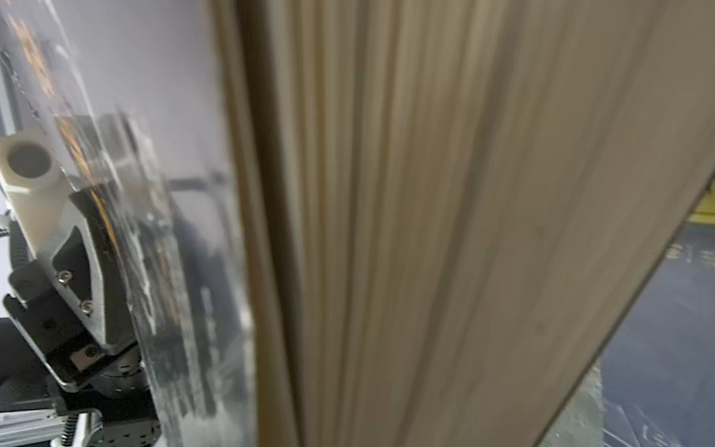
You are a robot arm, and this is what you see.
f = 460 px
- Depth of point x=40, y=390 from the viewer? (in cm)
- About 30 cm from the camera.
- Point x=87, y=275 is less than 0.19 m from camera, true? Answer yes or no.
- No
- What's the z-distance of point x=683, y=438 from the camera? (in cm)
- Estimated at 14 cm.
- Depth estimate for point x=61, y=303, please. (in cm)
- It's about 25 cm away.
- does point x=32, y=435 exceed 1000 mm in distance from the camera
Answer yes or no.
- No
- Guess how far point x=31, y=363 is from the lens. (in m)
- That's 0.29 m.
